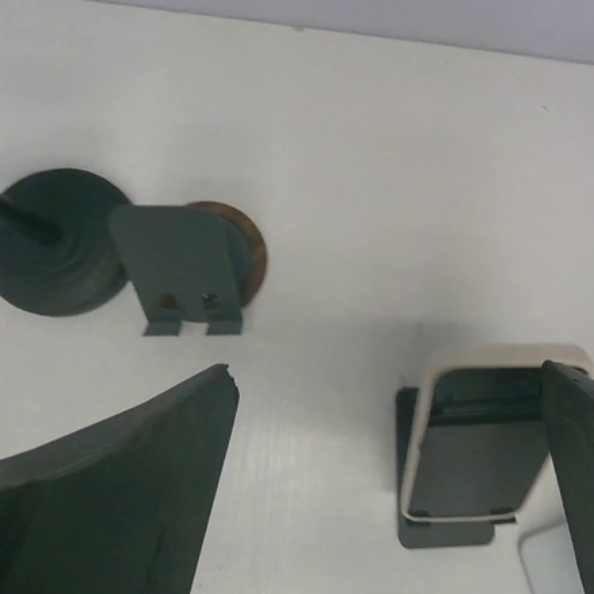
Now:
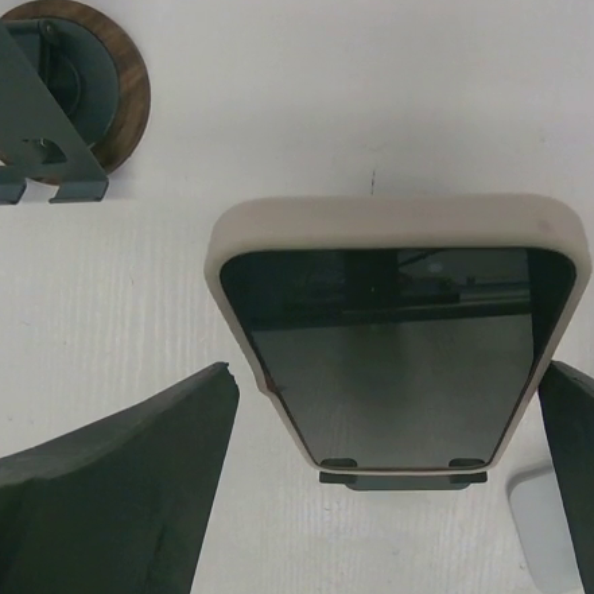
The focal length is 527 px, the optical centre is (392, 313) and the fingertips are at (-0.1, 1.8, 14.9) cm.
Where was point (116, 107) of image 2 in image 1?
[246, 272]
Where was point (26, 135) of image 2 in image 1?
[202, 292]
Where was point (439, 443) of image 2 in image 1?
[484, 496]
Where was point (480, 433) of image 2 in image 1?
[511, 488]
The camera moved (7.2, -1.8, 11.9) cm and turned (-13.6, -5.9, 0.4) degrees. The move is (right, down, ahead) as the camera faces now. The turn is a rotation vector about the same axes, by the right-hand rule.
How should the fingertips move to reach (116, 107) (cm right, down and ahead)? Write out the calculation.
Match in image 1: (246, 272)
Lens distortion: small
With the camera's turn undone = (246, 272) rotated by (13.6, 5.9, -0.4) degrees = (297, 145)
Shift in x = 297 - 116 = 181 px
Pixels from centre = 297 - 392 = -95 px
Depth = (focal length * move right - pixels from centre * move ahead) / shift = (527 * 7.2 - (-95) * 11.9) / 181 = (3794.4 - (-1130.5)) / 181 = 4924.9 / 181 = 27.2 cm
Right of the camera ~ -14.4 cm
Down from the camera ~ -10.8 cm
Offset = (right, down, depth) - fingertips = (-14.4, -10.8, 27.2) - (-0.1, 1.8, 14.9) = (-14.3, -12.6, 12.3) cm
Would the fingertips close on that exact spot? no
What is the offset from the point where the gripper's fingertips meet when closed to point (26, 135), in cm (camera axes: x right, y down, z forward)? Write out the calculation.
Match in image 1: (202, 292)
Lens distortion: small
With the camera's turn undone = (202, 292) rotated by (13.6, 5.9, -0.4) degrees = (255, 167)
Shift in x = 255 - 26 = 229 px
Pixels from centre = 255 - 392 = -137 px
Depth = (focal length * move right - pixels from centre * move ahead) / shift = (527 * 7.2 - (-137) * 11.9) / 229 = (3794.4 - (-1630.3)) / 229 = 5424.7 / 229 = 23.7 cm
Right of the camera ~ -16.7 cm
Down from the camera ~ -8.1 cm
Offset = (right, down, depth) - fingertips = (-16.7, -8.1, 23.7) - (-0.1, 1.8, 14.9) = (-16.6, -9.9, 8.8) cm
Would the fingertips close on that exact spot? no
